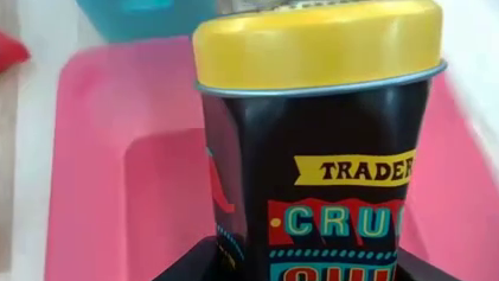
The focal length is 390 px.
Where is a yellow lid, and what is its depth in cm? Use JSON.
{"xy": [313, 43], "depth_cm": 5.9}
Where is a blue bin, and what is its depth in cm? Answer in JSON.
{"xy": [139, 7], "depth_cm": 24.8}
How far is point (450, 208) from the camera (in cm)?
19.3
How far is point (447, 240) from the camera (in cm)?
19.9
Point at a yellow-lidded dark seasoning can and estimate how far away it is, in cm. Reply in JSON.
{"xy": [318, 66], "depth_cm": 6.0}
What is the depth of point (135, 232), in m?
0.224
